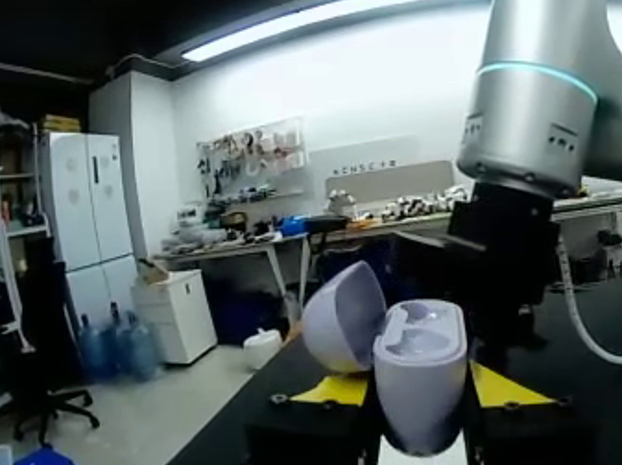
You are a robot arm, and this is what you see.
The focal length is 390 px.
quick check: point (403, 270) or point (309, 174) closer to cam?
point (403, 270)
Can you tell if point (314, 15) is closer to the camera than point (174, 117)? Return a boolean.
true
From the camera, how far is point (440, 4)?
roughly 2.80 meters
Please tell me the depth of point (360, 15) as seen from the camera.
roughly 3.05 meters
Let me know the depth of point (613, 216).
roughly 2.40 meters
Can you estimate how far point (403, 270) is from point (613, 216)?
roughly 3.15 meters
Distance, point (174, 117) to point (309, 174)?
roughly 1.76 meters
